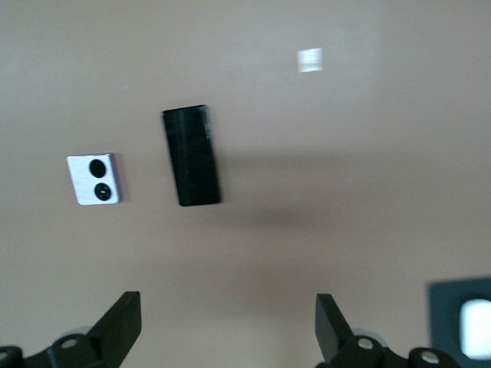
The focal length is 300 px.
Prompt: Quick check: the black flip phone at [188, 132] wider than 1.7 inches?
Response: yep

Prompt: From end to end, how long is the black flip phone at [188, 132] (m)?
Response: 0.154

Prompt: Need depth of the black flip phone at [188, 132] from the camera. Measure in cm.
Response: 46.0

